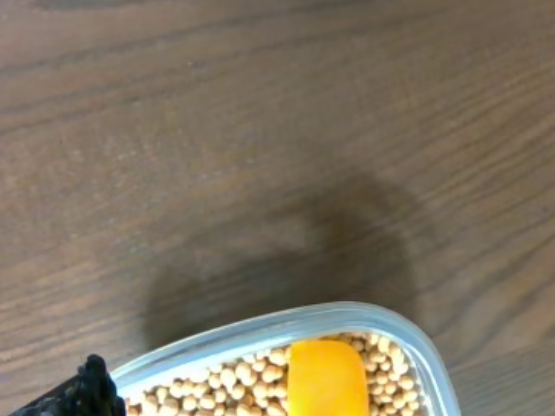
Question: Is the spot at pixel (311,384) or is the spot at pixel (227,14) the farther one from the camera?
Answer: The spot at pixel (227,14).

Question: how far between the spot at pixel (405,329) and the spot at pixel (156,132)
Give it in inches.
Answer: 6.5 inches.

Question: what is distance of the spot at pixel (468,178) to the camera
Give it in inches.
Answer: 10.6 inches.

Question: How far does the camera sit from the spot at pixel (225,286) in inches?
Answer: 10.9 inches.

